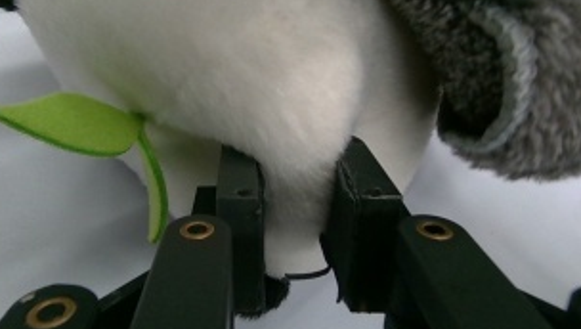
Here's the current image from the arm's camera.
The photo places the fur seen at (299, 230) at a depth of 97 millimetres.
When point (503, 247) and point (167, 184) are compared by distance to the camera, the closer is point (167, 184).
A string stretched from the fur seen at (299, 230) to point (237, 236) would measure 24 millimetres.
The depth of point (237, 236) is 77 millimetres.
